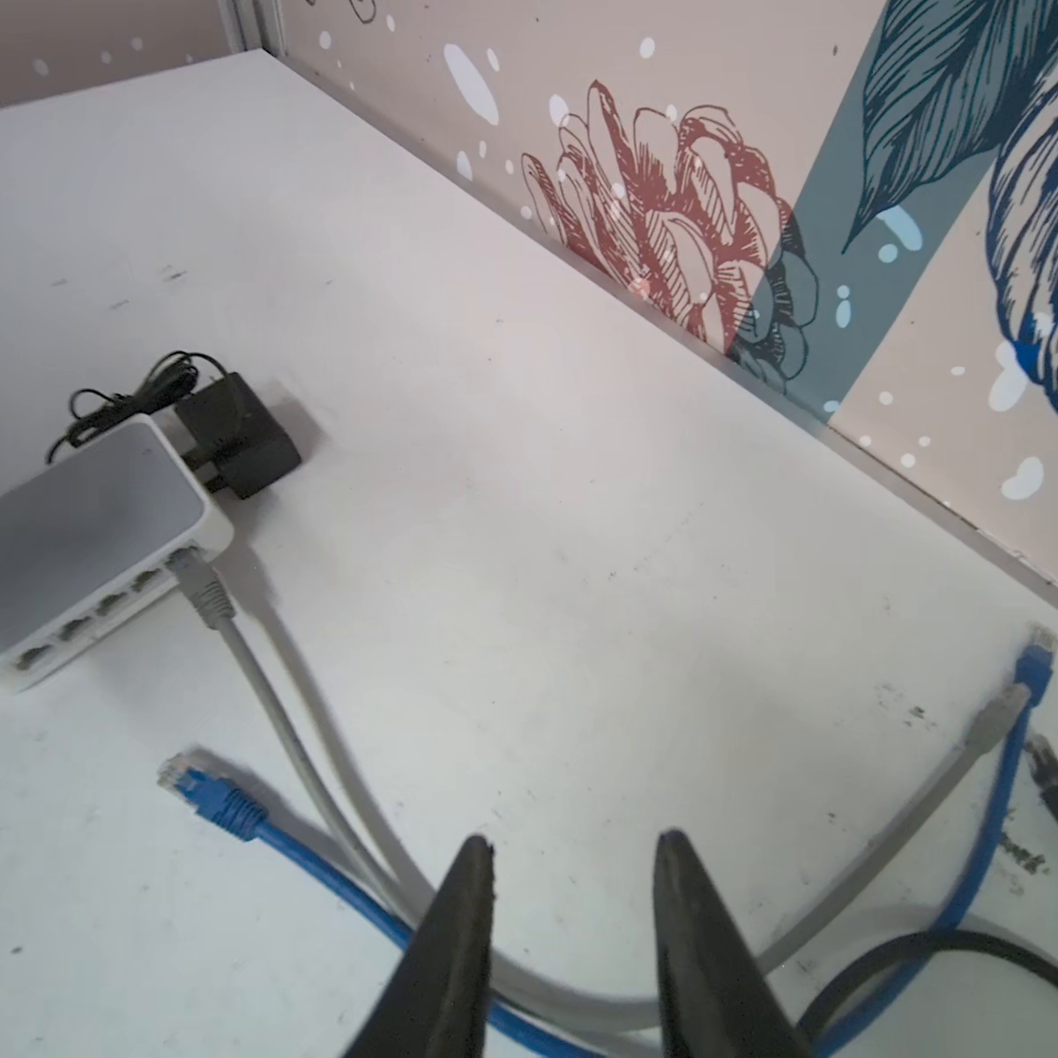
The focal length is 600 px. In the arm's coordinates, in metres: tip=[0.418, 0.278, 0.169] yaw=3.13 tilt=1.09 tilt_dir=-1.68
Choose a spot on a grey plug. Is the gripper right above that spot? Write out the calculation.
Grey plug: at (198, 588)
Spot straight below the gripper: (497, 925)
Offset right in the image ≈ -0.131 m
Offset up in the image ≈ 0.108 m
Image right, in the arm's axes = (cos(yaw), sin(yaw)) = (cos(3.13), sin(3.13)) = (-1.000, 0.012)
Image up, in the arm's axes = (-sin(yaw), cos(yaw)) = (-0.012, -1.000)
Move = offset right × image right + offset up × image up = -0.131 × (-1.000, 0.012) + 0.108 × (-0.012, -1.000) = (0.130, -0.110) m
Target = tip + move = (0.418, 0.278) + (0.130, -0.110) = (0.548, 0.168) m
Distance to move = √(0.130² + (-0.110)²) = 0.170 m
Lined up (within 0.02 m)? 0.170 ≥ 0.02, so no
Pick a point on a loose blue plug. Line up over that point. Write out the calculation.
Loose blue plug: at (198, 786)
Spot straight below the gripper: (497, 925)
Offset right in the image ≈ -0.114 m
Offset up in the image ≈ 0.041 m
Image right, in the arm's axes = (cos(yaw), sin(yaw)) = (cos(3.13), sin(3.13)) = (-1.000, 0.012)
Image up, in the arm's axes = (-sin(yaw), cos(yaw)) = (-0.012, -1.000)
Move = offset right × image right + offset up × image up = -0.114 × (-1.000, 0.012) + 0.041 × (-0.012, -1.000) = (0.114, -0.042) m
Target = tip + move = (0.418, 0.278) + (0.114, -0.042) = (0.532, 0.236) m
Distance to move = √(0.114² + (-0.042)²) = 0.121 m
Lined up before moving (within 0.02 m)? 0.121 ≥ 0.02, so no
